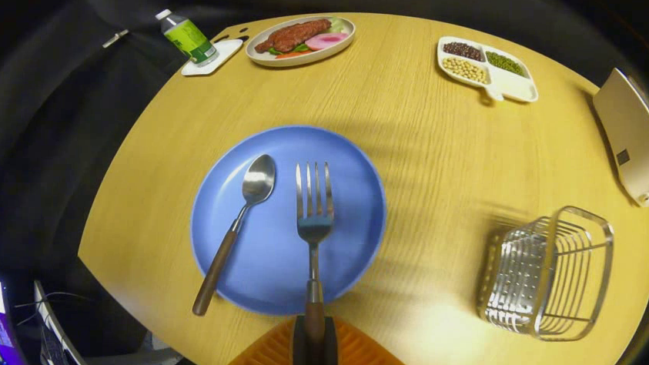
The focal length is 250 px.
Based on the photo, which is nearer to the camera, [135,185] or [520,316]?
[520,316]

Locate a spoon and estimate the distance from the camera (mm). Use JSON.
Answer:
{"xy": [239, 229], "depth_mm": 238}

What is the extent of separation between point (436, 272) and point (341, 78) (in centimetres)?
30.8

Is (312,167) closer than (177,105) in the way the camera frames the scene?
Yes

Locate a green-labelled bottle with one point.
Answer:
(187, 38)

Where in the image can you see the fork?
[314,229]

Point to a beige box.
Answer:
(635, 138)

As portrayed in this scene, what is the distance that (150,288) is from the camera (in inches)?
9.66

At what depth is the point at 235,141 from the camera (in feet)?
1.045

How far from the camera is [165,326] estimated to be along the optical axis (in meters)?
0.217

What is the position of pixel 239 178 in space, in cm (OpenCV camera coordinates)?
(-9.5, -0.8, 27.4)

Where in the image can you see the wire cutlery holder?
[546,275]

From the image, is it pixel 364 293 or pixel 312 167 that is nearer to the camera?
pixel 364 293

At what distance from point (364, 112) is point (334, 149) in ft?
0.261

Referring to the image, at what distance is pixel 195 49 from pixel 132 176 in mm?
327

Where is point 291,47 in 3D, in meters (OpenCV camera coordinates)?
(-0.054, -0.275, 0.380)

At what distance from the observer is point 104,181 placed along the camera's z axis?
38.2 centimetres

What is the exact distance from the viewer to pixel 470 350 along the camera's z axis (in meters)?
0.150

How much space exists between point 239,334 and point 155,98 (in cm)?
58.2

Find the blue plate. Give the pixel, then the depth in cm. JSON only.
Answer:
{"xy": [358, 244], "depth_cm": 21.4}

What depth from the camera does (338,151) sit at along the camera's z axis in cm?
25.6

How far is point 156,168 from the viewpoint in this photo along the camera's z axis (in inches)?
13.40

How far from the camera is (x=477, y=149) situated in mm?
244
